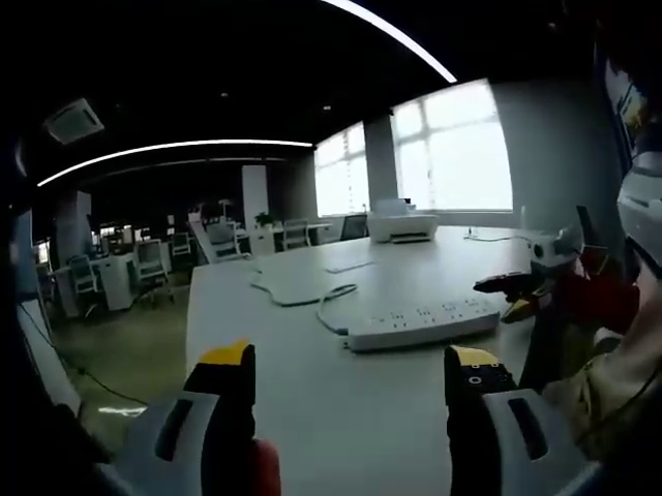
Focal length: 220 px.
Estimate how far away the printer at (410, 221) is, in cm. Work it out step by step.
True span ≈ 45.1 cm
Edges: (367, 221), (438, 221)
Span in pixels = 438 − 367 = 71 px
Depth = focal length × true span ÷ span in pixels = 220 × 45.1 ÷ 71 = 139.7 cm
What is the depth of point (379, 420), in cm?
15.7
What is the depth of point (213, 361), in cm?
8.5
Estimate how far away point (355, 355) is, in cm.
27.0
